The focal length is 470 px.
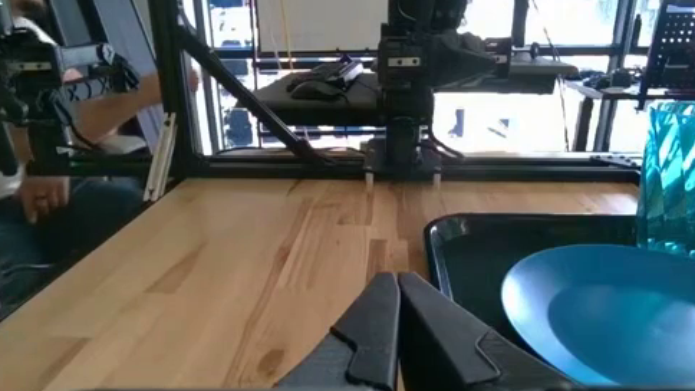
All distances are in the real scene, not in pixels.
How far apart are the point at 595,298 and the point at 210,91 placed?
648 mm

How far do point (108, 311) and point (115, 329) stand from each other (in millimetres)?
33

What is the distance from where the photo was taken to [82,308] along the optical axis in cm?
42.5

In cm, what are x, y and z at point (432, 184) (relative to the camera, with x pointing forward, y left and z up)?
(73.9, -13.5, 1.7)

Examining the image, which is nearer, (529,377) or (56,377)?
(529,377)

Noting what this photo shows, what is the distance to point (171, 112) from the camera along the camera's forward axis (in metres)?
0.737

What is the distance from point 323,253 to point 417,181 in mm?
278

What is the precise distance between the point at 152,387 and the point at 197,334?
6.4cm

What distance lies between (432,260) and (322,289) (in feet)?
0.367

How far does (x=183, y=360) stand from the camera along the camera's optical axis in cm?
35.7

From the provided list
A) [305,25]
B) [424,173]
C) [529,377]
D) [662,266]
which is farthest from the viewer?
[305,25]

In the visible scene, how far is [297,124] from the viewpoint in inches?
43.19

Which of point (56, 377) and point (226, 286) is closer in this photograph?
point (56, 377)

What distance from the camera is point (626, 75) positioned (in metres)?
2.448

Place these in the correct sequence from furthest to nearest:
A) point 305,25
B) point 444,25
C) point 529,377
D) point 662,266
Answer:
point 305,25 > point 444,25 > point 662,266 > point 529,377

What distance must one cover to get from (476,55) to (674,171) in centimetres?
23.6

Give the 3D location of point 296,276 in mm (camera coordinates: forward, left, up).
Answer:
(474, 52, -83)

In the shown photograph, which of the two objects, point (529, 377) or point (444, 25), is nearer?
point (529, 377)

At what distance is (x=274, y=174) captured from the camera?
0.777 m

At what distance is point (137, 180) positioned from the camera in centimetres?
81.9

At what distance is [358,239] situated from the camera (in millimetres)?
556

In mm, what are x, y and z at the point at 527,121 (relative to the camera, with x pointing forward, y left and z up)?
(2927, -1134, 464)

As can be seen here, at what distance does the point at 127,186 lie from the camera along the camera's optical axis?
819mm
